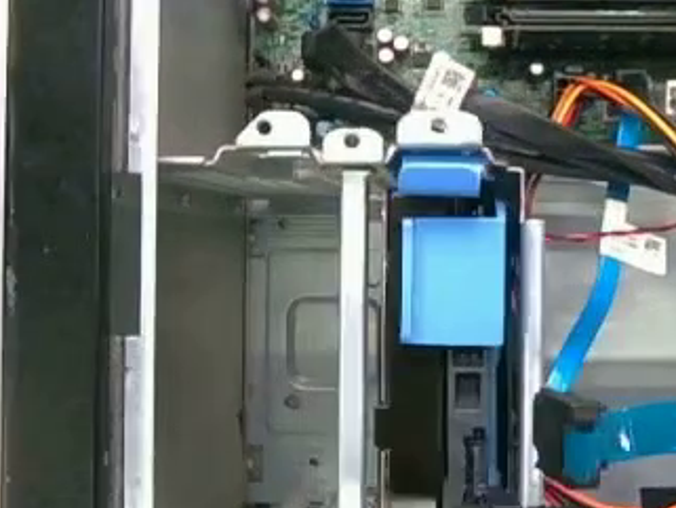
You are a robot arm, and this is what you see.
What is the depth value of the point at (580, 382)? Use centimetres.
32.3
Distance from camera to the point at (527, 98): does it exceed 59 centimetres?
no
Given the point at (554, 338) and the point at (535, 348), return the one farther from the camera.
point at (554, 338)
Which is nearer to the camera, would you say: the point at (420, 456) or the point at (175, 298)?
point at (420, 456)
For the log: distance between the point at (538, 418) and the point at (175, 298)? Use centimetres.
13.7
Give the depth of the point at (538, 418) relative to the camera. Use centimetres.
14.3
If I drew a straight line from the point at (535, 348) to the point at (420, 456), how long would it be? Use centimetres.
3.4
